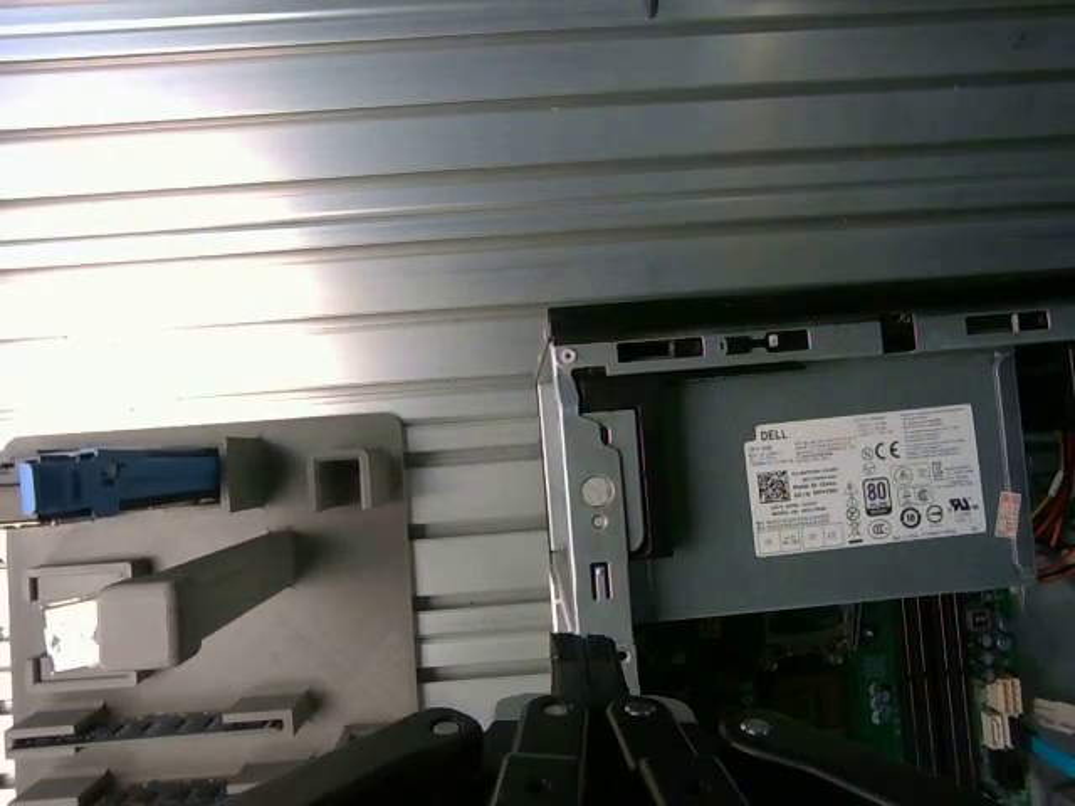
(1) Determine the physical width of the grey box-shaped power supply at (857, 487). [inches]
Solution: The grey box-shaped power supply at (857, 487): about 3.1 inches.
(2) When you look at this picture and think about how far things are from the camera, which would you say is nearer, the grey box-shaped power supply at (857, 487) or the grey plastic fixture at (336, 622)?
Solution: The grey box-shaped power supply.
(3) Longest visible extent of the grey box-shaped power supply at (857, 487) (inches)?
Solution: Roughly 4.6 inches.
